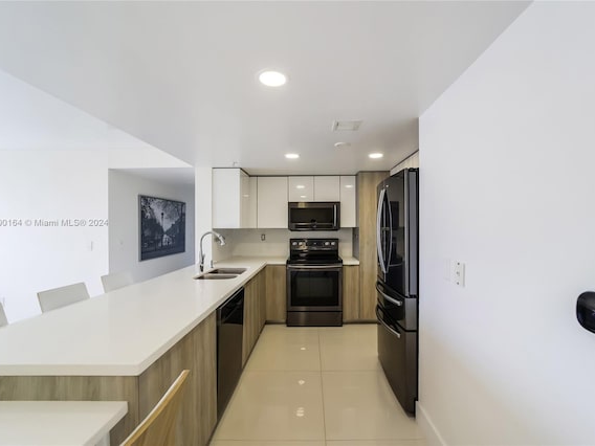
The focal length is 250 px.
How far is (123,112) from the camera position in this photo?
70.9 inches

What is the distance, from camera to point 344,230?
4219 millimetres

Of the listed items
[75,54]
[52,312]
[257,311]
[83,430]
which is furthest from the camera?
[257,311]

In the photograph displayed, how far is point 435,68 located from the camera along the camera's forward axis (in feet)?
3.95

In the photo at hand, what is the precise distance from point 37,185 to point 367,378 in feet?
16.3

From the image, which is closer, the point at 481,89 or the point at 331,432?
the point at 481,89

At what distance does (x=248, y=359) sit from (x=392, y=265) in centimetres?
183

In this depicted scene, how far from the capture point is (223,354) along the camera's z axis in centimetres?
188

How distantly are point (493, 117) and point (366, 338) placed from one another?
9.39 feet

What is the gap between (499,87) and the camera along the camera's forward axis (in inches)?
39.2

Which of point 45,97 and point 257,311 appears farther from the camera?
point 257,311

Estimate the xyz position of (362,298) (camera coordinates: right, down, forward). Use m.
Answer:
(0.96, 1.09, 3.60)

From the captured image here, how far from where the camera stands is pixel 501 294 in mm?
990

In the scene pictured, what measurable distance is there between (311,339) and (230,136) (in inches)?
99.1

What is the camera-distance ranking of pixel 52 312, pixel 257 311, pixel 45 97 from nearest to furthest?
1. pixel 52 312
2. pixel 45 97
3. pixel 257 311

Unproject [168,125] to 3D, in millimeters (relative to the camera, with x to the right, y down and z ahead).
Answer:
(-1000, -764, 2036)

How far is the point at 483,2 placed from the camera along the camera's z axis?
0.83 metres

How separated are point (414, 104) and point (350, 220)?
238 centimetres

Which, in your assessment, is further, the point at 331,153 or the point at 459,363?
the point at 331,153

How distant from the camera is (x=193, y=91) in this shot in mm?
1496

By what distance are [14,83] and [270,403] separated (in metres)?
3.18

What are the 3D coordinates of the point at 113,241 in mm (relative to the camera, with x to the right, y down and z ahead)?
(-2700, 273, 3899)

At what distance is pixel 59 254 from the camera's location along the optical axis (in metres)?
3.81
